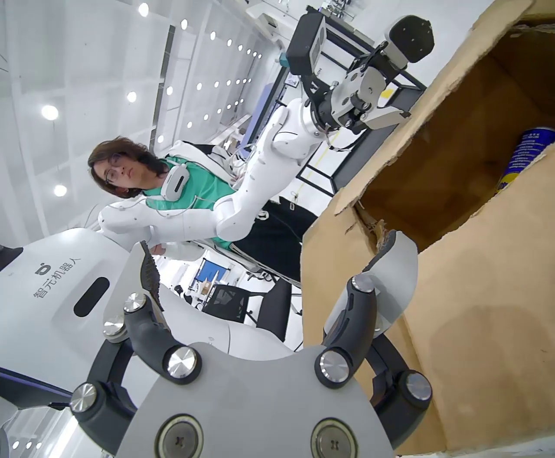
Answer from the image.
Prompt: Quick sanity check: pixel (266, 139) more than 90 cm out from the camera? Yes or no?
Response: No.

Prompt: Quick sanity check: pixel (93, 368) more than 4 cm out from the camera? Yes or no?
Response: Yes.

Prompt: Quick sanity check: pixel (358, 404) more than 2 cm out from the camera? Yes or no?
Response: Yes.

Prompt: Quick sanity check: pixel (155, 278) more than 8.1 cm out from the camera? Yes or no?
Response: Yes.

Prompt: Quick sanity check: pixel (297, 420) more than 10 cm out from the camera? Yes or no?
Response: No.

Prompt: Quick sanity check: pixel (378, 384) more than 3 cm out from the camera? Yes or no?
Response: Yes.

